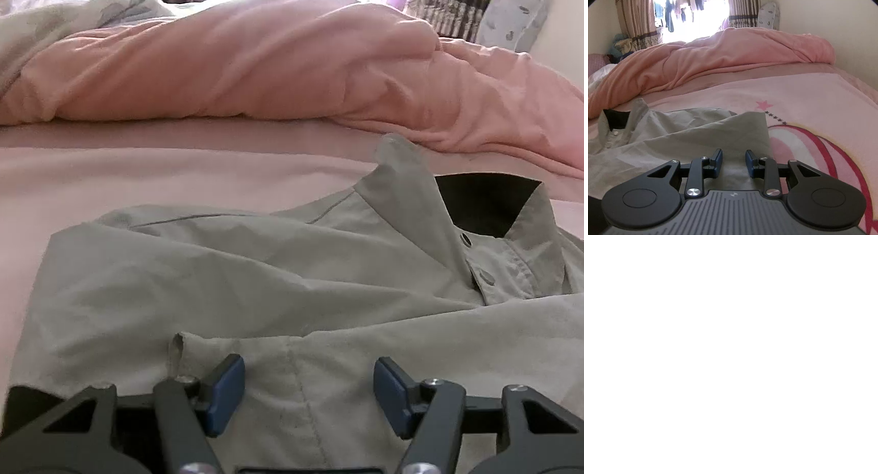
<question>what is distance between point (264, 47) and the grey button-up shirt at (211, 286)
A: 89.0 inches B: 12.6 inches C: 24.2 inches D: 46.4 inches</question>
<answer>B</answer>
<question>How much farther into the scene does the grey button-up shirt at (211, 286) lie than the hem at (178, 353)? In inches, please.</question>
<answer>1.0 inches</answer>
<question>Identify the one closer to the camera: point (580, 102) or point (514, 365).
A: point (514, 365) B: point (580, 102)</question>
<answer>A</answer>
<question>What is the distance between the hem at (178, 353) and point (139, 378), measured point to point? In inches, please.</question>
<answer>0.7 inches</answer>
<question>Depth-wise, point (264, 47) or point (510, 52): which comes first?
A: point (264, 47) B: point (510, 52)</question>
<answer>A</answer>
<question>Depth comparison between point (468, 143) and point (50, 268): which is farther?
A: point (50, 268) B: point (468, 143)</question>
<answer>B</answer>
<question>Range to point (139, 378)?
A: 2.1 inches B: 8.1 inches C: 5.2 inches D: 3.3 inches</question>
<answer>C</answer>
